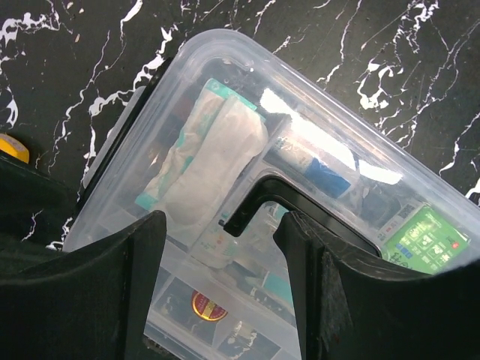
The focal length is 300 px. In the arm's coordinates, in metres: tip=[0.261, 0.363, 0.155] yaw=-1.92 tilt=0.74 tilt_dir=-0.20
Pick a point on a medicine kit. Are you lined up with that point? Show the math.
Medicine kit: at (248, 157)
Spot straight below the gripper: (225, 214)
Gap right in the picture ≈ 0.011 m
Gap up in the picture ≈ 0.028 m
Picture right, in the arm's axes = (cos(yaw), sin(yaw)) = (cos(-1.92), sin(-1.92)) = (-0.342, -0.940)
Picture up, in the arm's axes = (-sin(yaw), cos(yaw)) = (0.940, -0.342)
Move = gap right × picture right + gap up × picture up = 0.011 × (-0.342, -0.940) + 0.028 × (0.940, -0.342) = (0.023, -0.020) m
Goal = tip + move = (0.261, 0.363) + (0.023, -0.020) = (0.284, 0.343) m
Distance to move = √(0.023² + (-0.020)²) = 0.030 m
Lined up (within 0.02 m)? 0.030 ≥ 0.02, so no
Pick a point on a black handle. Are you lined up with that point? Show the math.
Black handle: at (250, 199)
Spot straight below the gripper: (225, 214)
Gap right in the picture ≈ 0.013 m
Gap up in the picture ≈ 0.008 m
Picture right, in the arm's axes = (cos(yaw), sin(yaw)) = (cos(-1.92), sin(-1.92)) = (-0.342, -0.940)
Picture up, in the arm's axes = (-sin(yaw), cos(yaw)) = (0.940, -0.342)
Move = gap right × picture right + gap up × picture up = 0.013 × (-0.342, -0.940) + 0.008 × (0.940, -0.342) = (0.003, -0.015) m
Goal = tip + move = (0.261, 0.363) + (0.003, -0.015) = (0.264, 0.348) m
Distance to move = √(0.003² + (-0.015)²) = 0.015 m
Lined up (within 0.02 m)? 0.015 < 0.02, so yes
